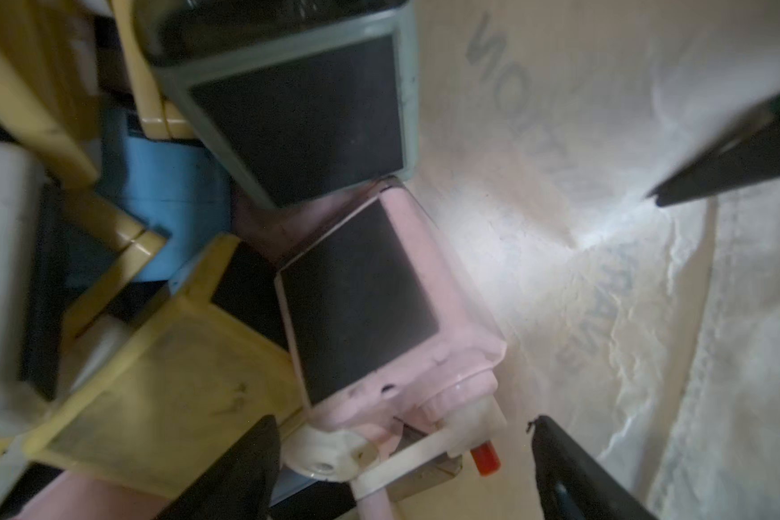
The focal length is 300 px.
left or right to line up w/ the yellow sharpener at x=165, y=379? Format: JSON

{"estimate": "left"}

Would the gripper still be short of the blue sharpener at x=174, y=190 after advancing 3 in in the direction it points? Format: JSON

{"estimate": false}

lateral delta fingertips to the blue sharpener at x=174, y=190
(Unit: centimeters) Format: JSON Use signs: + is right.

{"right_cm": -8.7}

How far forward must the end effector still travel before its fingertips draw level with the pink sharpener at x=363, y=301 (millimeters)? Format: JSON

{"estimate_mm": 10}

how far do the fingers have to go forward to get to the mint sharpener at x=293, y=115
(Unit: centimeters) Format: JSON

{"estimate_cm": 2.2}

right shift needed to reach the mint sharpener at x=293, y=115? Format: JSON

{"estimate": false}

